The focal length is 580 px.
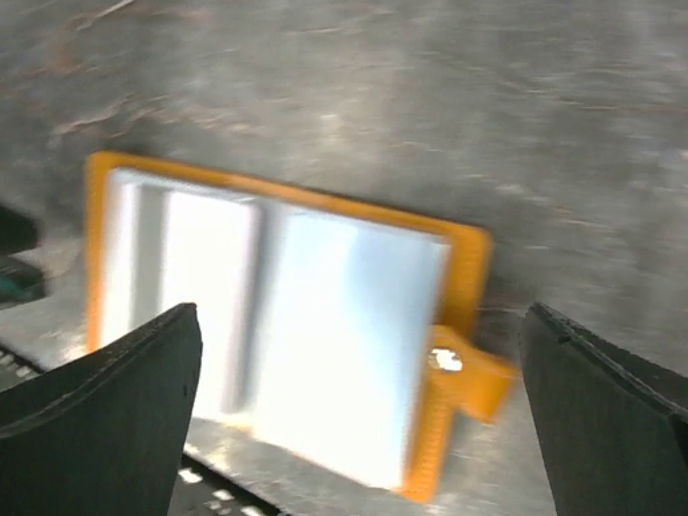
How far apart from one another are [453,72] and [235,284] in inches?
4.25

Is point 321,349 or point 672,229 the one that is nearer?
point 672,229

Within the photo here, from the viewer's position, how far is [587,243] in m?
0.187

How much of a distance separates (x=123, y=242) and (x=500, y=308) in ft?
0.472

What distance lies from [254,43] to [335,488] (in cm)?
17.6

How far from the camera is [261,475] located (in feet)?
0.810

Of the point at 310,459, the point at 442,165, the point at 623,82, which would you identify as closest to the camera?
the point at 623,82

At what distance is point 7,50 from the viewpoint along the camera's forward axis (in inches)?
9.62

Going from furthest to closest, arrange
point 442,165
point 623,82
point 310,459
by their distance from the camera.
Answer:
point 310,459, point 442,165, point 623,82

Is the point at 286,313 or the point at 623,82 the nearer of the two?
the point at 623,82

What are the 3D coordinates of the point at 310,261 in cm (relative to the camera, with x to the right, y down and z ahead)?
(-1.2, 0.1, 20.9)

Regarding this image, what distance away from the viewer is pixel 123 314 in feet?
0.766

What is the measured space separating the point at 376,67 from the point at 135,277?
0.122m

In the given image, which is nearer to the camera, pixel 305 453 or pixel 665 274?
pixel 665 274

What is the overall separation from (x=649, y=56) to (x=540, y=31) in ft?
0.111

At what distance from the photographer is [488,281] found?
0.655 ft

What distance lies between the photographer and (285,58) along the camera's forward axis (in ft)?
0.679

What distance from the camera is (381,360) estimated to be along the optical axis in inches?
8.14

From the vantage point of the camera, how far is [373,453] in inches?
8.36

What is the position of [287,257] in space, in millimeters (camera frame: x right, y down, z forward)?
(-20, 0, 212)

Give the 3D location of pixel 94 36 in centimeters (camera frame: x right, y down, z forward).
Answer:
(-9.9, -8.8, 23.0)

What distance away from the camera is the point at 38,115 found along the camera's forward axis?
24.6 centimetres

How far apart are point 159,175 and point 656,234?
178 mm
